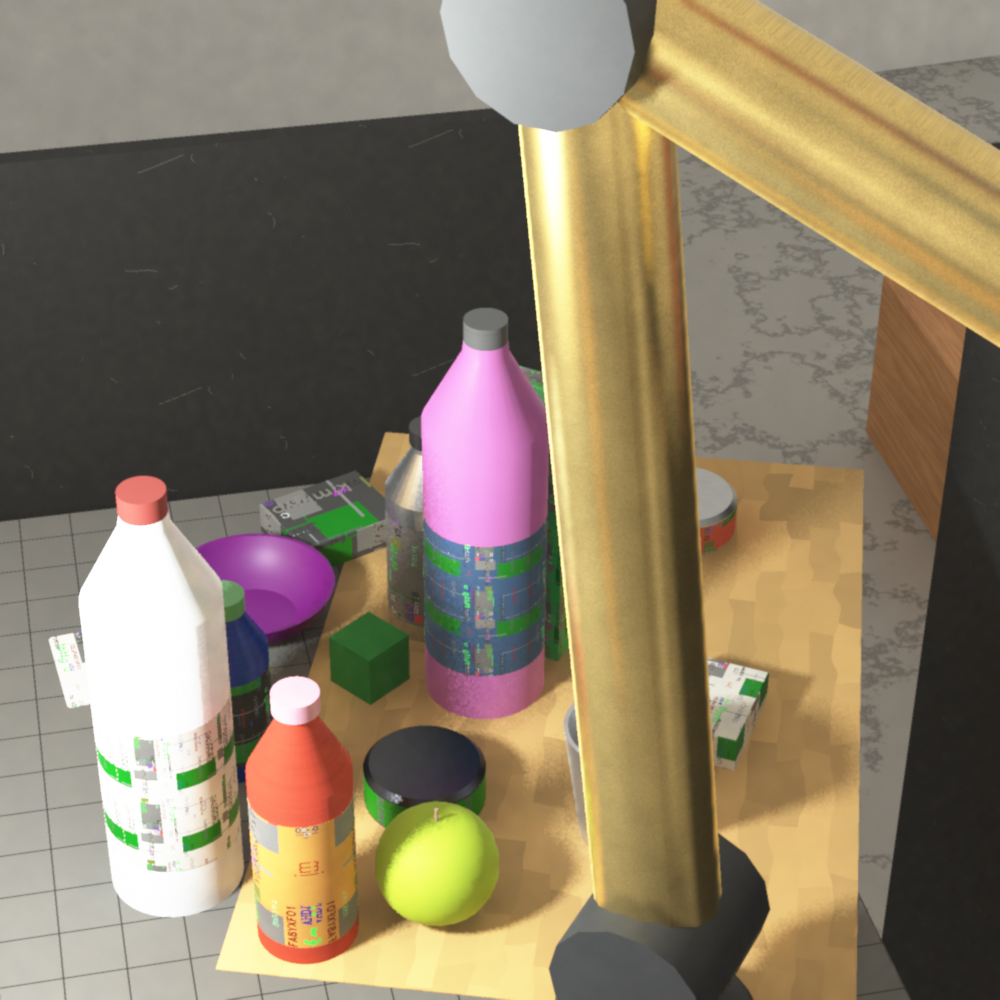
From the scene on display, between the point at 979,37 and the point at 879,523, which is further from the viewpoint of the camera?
the point at 979,37

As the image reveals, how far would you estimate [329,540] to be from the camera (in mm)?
1856

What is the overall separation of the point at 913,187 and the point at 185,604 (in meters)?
0.577

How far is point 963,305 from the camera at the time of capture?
1049 mm

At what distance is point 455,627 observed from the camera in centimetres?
168.0

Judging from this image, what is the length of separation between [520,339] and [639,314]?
102.7cm

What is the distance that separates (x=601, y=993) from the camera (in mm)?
1374

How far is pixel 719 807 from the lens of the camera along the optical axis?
5.399ft

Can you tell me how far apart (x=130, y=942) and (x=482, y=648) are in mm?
326

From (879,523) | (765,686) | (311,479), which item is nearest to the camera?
(765,686)

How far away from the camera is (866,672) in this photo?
3.121 m

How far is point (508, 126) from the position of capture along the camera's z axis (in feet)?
6.706

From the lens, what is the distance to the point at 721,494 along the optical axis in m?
1.897

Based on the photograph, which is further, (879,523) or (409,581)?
(879,523)

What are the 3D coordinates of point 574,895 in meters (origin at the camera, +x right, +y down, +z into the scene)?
(0.050, 0.263, 1.574)

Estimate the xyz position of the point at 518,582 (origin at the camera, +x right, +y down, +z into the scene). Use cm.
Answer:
(1.3, 5.8, 165.9)

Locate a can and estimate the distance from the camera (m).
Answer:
(422,772), 1.621 m

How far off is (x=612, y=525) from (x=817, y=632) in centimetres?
63.4

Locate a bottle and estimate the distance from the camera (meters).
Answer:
(485, 528), 1.624 meters
